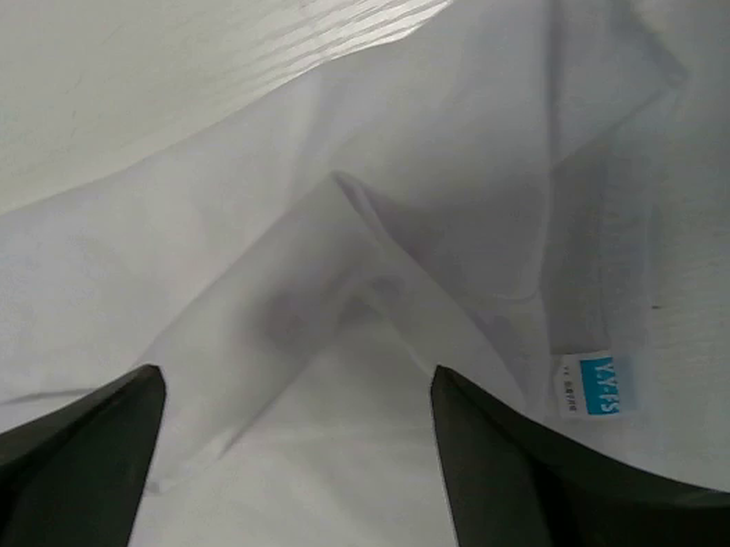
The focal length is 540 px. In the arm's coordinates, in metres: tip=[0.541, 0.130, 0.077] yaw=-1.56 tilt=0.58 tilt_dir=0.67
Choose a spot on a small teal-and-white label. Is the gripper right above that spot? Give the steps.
Small teal-and-white label: at (600, 387)
Going straight down, the gripper lands at: (361, 302)
Offset right in the image ≈ 0.083 m
Offset up in the image ≈ -0.018 m
Image right, in the arm's axes = (cos(yaw), sin(yaw)) = (cos(-1.56), sin(-1.56)) = (0.011, -1.000)
Image up, in the arm's axes = (-sin(yaw), cos(yaw)) = (1.000, 0.011)
Move = offset right × image right + offset up × image up = 0.083 × (0.011, -1.000) + (-0.018) × (1.000, 0.011) = (-0.017, -0.083) m
Target = tip + move = (0.541, 0.130) + (-0.017, -0.083) = (0.524, 0.047) m
Distance to move = √((-0.017)² + (-0.083)²) = 0.085 m
Lined up (within 0.02 m)? 0.085 ≥ 0.02, so no
